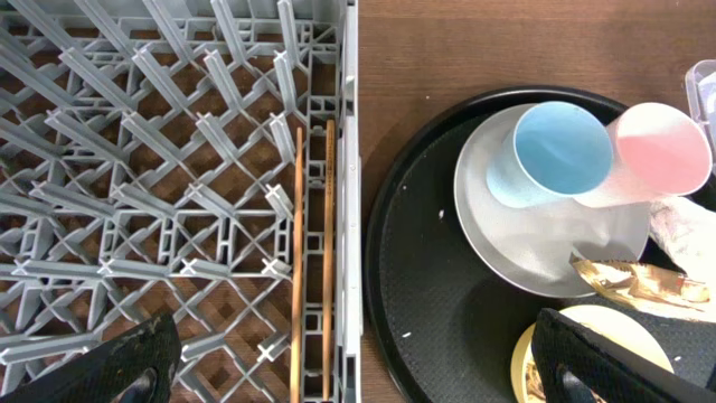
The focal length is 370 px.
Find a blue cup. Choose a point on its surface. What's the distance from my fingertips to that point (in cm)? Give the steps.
Where the fingertips would meet: pixel (355, 330), depth ≈ 9.5 cm
Blue cup: pixel (550, 163), depth ≈ 30.1 cm
Forward = object depth - fingertip depth = 30.1 - 9.5 = 20.6 cm
Right of the fingertips ≈ 16.1 cm
Down from the fingertips ≈ -6.5 cm
Distance = √(forward² + right² + down²) = √(20.6² + 16.1² + (-6.5)²) = 26.9 cm
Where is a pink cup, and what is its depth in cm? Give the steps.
Pixel: (662, 150)
Opposite edges: (634, 106), (646, 201)
Apparent size = √((646 - 634)² + (201 - 106)²) = 96 px
Actual size ≈ 7.4 cm
Distance = focal length · actual size / apparent size = 370 · 7.4 / 96 = 28.5 cm
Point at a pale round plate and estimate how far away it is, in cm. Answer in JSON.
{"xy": [523, 240], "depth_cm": 34.3}
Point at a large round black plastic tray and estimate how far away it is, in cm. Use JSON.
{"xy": [451, 317], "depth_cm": 32.4}
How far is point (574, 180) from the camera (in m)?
0.28
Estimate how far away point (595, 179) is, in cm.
26.7
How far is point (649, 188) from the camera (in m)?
0.27
